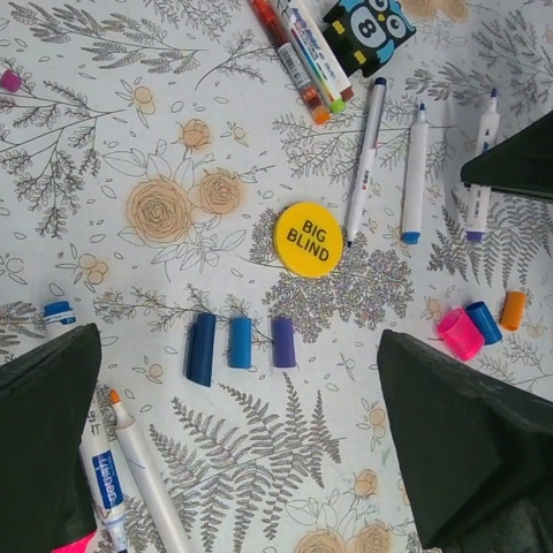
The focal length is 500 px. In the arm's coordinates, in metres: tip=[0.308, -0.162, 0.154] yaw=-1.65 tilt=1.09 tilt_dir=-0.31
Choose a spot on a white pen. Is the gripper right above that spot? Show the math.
White pen: at (377, 98)
Spot straight below the gripper: (139, 353)
Offset right in the picture ≈ 0.162 m
Offset up in the picture ≈ 0.183 m
Picture right, in the arm's axes = (cos(yaw), sin(yaw)) = (cos(-1.65), sin(-1.65)) = (-0.079, -0.997)
Picture up, in the arm's axes = (-sin(yaw), cos(yaw)) = (0.997, -0.079)
Move = offset right * picture right + offset up * picture up = 0.162 * (-0.079, -0.997) + 0.183 * (0.997, -0.079) = (0.170, -0.176) m
Goal = tip + move = (0.308, -0.162) + (0.170, -0.176) = (0.478, -0.338) m
Length of the move = sqrt(0.170^2 + (-0.176)^2) = 0.245 m
Lined up (within 0.02 m)? 0.245 >= 0.02, so no
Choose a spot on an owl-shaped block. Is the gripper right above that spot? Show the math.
Owl-shaped block: at (366, 31)
Spot straight below the gripper: (139, 353)
Offset right in the picture ≈ 0.147 m
Offset up in the picture ≈ 0.227 m
Picture right, in the arm's axes = (cos(yaw), sin(yaw)) = (cos(-1.65), sin(-1.65)) = (-0.079, -0.997)
Picture up, in the arm's axes = (-sin(yaw), cos(yaw)) = (0.997, -0.079)
Move = offset right * picture right + offset up * picture up = 0.147 * (-0.079, -0.997) + 0.227 * (0.997, -0.079) = (0.215, -0.164) m
Goal = tip + move = (0.308, -0.162) + (0.215, -0.164) = (0.523, -0.326) m
Length of the move = sqrt(0.215^2 + (-0.164)^2) = 0.270 m
Lined up (within 0.02 m)? 0.270 >= 0.02, so no
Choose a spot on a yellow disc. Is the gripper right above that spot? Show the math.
Yellow disc: at (309, 242)
Spot straight below the gripper: (139, 353)
Offset right in the picture ≈ 0.107 m
Offset up in the picture ≈ 0.073 m
Picture right, in the arm's axes = (cos(yaw), sin(yaw)) = (cos(-1.65), sin(-1.65)) = (-0.079, -0.997)
Picture up, in the arm's axes = (-sin(yaw), cos(yaw)) = (0.997, -0.079)
Move = offset right * picture right + offset up * picture up = 0.107 * (-0.079, -0.997) + 0.073 * (0.997, -0.079) = (0.064, -0.112) m
Goal = tip + move = (0.308, -0.162) + (0.064, -0.112) = (0.372, -0.274) m
Length of the move = sqrt(0.064^2 + (-0.112)^2) = 0.129 m
Lined up (within 0.02 m)? 0.129 >= 0.02, so no
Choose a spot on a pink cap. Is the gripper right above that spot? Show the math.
Pink cap: at (461, 336)
Spot straight below the gripper: (139, 353)
Offset right in the picture ≈ 0.229 m
Offset up in the picture ≈ 0.013 m
Picture right, in the arm's axes = (cos(yaw), sin(yaw)) = (cos(-1.65), sin(-1.65)) = (-0.079, -0.997)
Picture up, in the arm's axes = (-sin(yaw), cos(yaw)) = (0.997, -0.079)
Move = offset right * picture right + offset up * picture up = 0.229 * (-0.079, -0.997) + 0.013 * (0.997, -0.079) = (-0.005, -0.229) m
Goal = tip + move = (0.308, -0.162) + (-0.005, -0.229) = (0.303, -0.391) m
Length of the move = sqrt((-0.005)^2 + (-0.229)^2) = 0.229 m
Lined up (within 0.02 m)? 0.229 >= 0.02, so no
